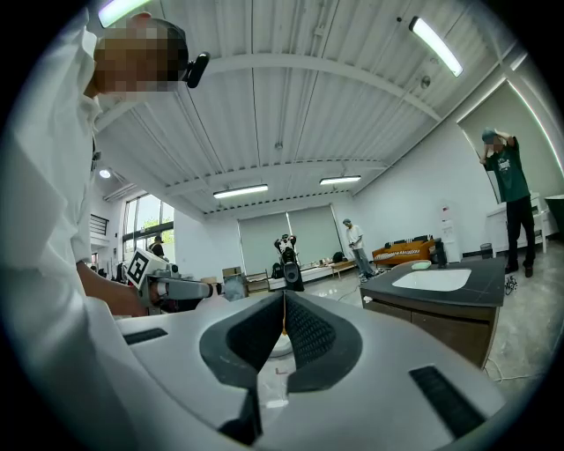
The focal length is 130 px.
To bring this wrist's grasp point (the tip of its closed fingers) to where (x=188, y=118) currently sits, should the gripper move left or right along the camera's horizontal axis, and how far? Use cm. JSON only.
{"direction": "left", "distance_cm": 124.0}

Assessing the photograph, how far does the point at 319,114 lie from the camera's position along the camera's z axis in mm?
1598

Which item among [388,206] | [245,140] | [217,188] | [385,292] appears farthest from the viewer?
[388,206]

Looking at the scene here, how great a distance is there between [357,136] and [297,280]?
140.21 inches

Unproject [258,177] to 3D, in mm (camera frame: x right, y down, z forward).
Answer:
(-599, -1120, 2897)

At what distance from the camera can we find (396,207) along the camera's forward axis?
320.5 cm

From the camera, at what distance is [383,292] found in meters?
0.603

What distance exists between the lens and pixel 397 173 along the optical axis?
287.7 centimetres

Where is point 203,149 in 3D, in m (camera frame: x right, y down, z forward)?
(-1.322, -1.249, 1.764)

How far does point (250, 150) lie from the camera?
2103 millimetres

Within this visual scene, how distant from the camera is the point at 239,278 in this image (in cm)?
339.8

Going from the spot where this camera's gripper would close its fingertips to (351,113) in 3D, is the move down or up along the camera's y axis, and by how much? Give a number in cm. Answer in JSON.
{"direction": "up", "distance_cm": 186.0}

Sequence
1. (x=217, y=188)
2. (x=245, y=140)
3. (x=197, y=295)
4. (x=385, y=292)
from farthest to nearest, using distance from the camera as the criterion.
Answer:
(x=217, y=188) > (x=245, y=140) > (x=385, y=292) > (x=197, y=295)

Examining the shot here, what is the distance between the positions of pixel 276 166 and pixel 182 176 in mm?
1971

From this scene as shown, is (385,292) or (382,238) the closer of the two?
(385,292)

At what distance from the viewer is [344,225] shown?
189.09 inches

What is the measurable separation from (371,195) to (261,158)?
153.33 inches

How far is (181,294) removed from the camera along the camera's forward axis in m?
0.165

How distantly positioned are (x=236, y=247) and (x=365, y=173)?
484.9cm

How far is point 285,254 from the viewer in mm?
3121

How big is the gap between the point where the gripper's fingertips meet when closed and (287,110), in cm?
215.2

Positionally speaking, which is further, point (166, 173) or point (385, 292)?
point (166, 173)

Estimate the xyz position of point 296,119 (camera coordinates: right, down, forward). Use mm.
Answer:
(175, -1591, 1646)

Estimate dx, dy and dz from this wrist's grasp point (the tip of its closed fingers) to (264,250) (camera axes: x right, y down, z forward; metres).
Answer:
(-0.669, 0.775, 4.297)

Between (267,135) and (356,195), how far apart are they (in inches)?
171.53

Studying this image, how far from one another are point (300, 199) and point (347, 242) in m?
2.391

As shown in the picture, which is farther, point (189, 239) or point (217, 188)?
point (189, 239)
